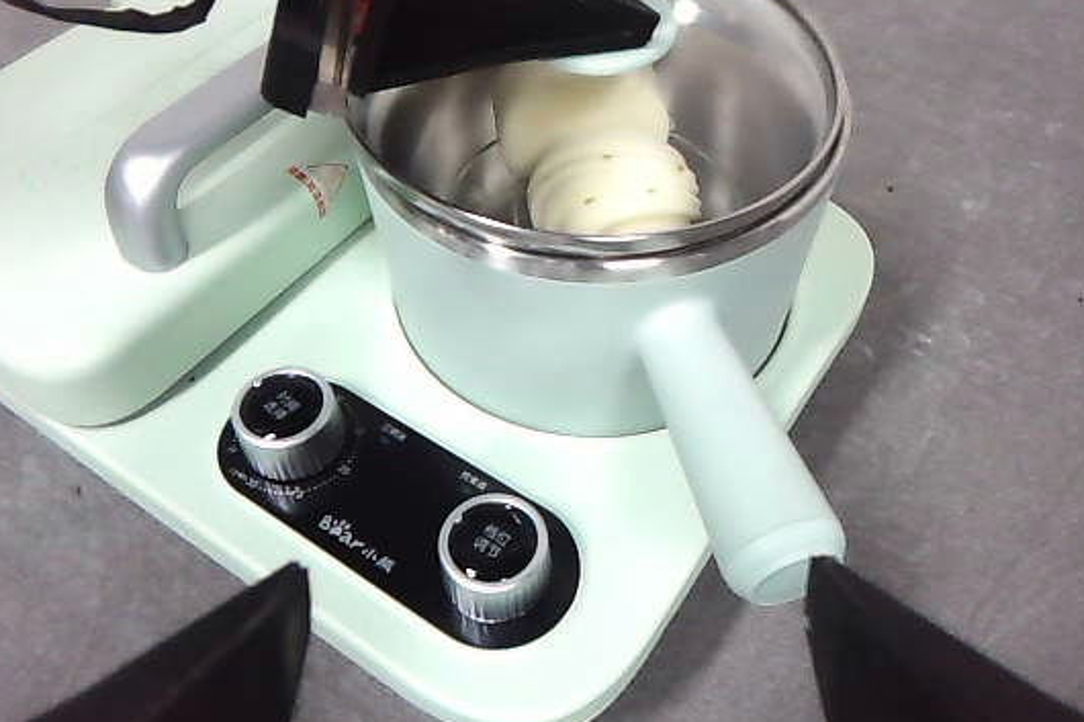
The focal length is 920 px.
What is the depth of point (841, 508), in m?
0.36
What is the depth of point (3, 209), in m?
0.33
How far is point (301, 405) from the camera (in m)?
0.30
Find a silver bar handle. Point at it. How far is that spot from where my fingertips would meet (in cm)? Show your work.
Where the fingertips would meet: pixel (561, 590), depth ≈ 12.3 cm
Silver bar handle: pixel (158, 156), depth ≈ 29.8 cm
Ahead = object depth − fingertip depth = 29.8 − 12.3 = 17.5 cm
Right of the fingertips ≈ -12.8 cm
Down from the fingertips ≈ -9.8 cm
Straight-line distance = √(ahead² + right² + down²) = √(17.5² + (-12.8)² + (-9.8)²) = 23.8 cm
